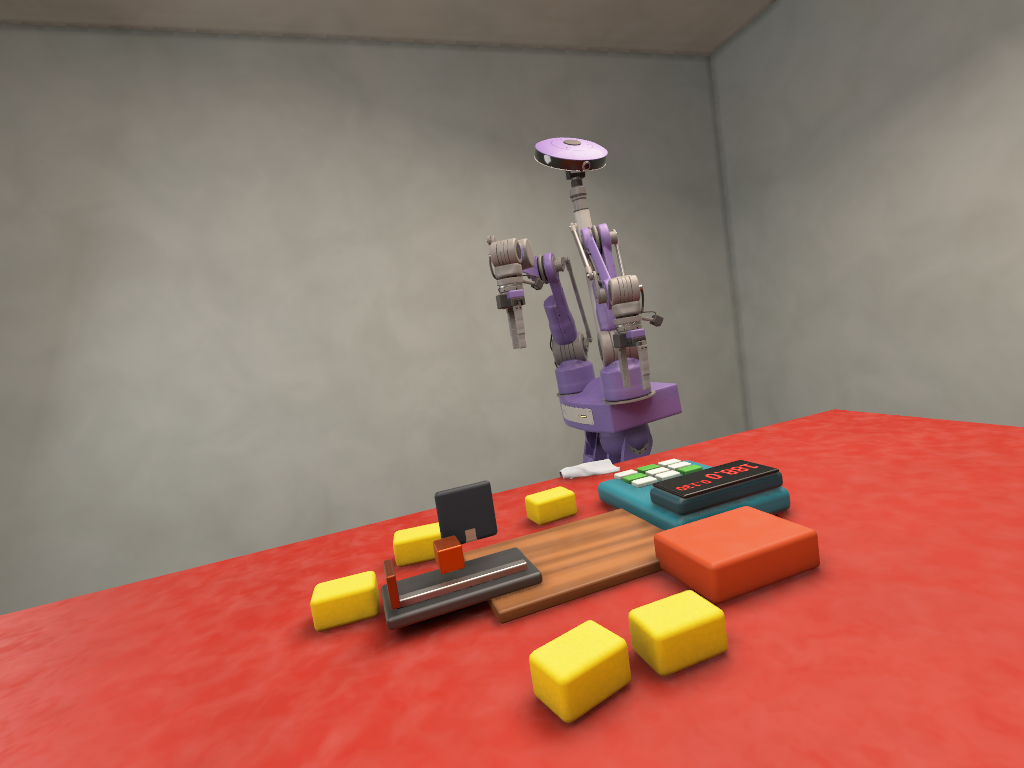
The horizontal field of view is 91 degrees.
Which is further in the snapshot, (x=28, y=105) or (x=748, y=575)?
(x=28, y=105)

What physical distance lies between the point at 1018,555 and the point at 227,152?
3.350 meters

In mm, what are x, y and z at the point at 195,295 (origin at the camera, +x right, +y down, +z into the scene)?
(-1699, -475, 2684)

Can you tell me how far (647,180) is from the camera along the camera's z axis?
354.6cm

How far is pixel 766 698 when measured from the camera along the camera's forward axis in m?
0.473

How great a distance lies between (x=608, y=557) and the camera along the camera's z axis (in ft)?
2.512

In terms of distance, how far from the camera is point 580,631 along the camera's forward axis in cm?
53.6

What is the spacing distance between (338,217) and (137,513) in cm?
193.0

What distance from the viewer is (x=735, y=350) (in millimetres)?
3854

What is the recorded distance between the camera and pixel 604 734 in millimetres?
459

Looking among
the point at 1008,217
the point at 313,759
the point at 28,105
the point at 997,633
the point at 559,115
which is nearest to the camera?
the point at 313,759

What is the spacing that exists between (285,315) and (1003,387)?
365.2 centimetres

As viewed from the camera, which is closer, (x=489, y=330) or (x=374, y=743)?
(x=374, y=743)

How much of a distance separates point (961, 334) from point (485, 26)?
305.9cm

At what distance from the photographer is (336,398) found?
2.935m

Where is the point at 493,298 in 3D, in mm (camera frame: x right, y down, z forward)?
(-119, -550, 3217)

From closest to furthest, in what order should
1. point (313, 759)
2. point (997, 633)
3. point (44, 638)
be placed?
1. point (313, 759)
2. point (997, 633)
3. point (44, 638)

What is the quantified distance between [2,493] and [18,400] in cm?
46.2

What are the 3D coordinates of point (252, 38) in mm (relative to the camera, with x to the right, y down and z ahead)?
(-1413, -1881, 2723)

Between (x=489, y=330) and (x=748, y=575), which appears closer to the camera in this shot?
(x=748, y=575)

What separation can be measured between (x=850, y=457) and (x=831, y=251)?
246.7 centimetres

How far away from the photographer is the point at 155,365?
8.656ft

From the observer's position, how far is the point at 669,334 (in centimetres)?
365.6
